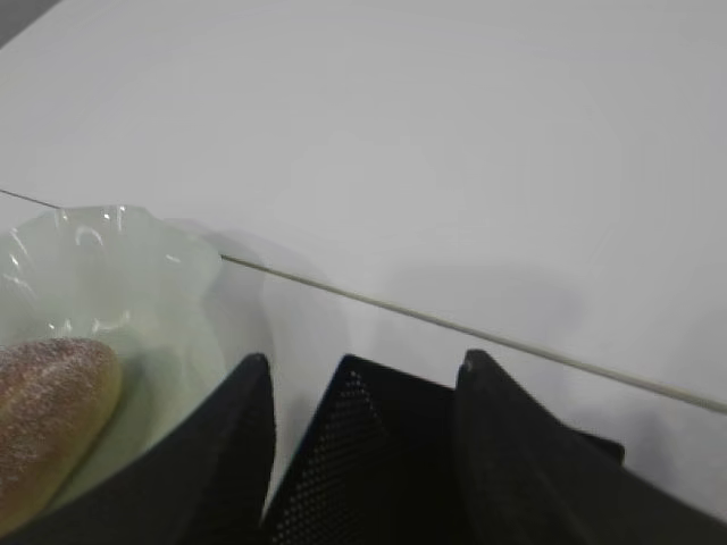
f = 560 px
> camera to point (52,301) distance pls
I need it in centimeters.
Approx. 32.7 centimeters.
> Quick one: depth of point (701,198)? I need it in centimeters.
Approx. 28.4 centimeters.
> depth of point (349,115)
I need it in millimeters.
Approx. 401 millimeters.
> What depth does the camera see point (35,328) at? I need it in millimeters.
Approx. 327 millimeters.
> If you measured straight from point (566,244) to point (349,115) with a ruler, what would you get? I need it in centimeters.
Approx. 18.7 centimeters.
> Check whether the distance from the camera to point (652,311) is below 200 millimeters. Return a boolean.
False
